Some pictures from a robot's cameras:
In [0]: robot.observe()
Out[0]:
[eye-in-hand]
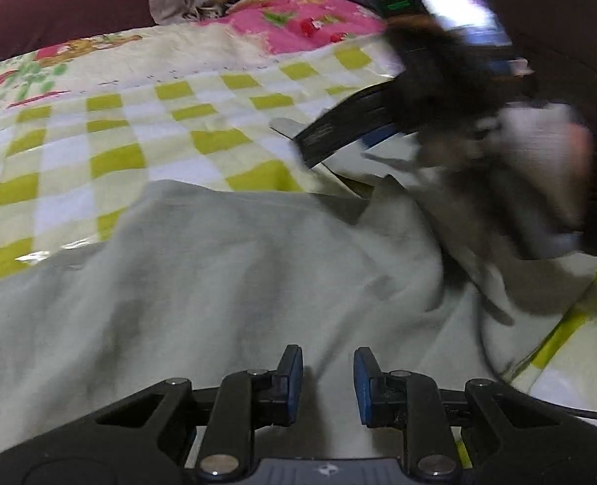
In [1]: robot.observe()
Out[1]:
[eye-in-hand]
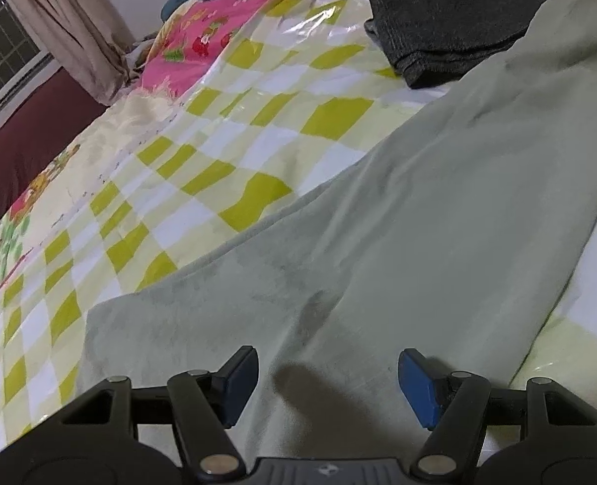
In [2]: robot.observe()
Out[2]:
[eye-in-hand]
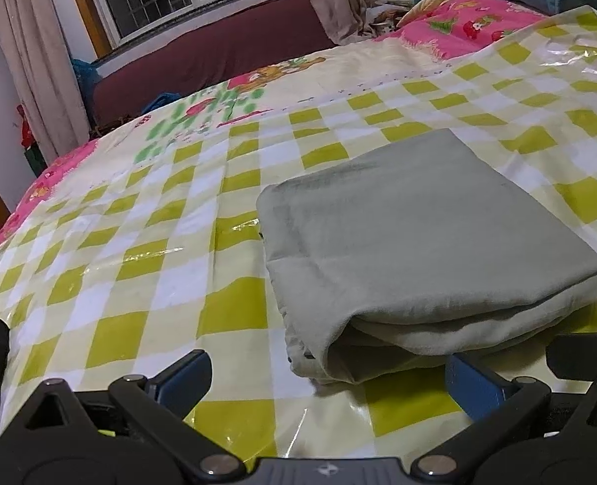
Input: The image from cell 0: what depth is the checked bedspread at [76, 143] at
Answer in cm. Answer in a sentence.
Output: The camera is 34.8 cm from the checked bedspread at [76, 143].
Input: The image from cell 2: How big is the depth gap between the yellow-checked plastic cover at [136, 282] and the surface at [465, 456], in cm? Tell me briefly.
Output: 28.4 cm, approximately.
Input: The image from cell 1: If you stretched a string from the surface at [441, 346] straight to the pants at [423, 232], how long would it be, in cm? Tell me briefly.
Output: Best guess: 7.3 cm.
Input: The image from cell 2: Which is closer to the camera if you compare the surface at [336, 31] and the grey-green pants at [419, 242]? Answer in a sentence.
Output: That's the grey-green pants at [419, 242].
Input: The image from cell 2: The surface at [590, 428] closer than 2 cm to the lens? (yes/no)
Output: No
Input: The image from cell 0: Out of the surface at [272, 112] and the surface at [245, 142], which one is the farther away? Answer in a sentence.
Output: The more distant is the surface at [272, 112].
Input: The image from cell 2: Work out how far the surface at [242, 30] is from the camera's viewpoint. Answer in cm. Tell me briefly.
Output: Looks like 192.3 cm.
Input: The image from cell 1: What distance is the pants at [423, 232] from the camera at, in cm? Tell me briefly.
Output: Somewhere near 20.7 cm.
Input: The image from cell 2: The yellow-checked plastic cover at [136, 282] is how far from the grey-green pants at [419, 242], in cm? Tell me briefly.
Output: About 26.5 cm, straight-line.
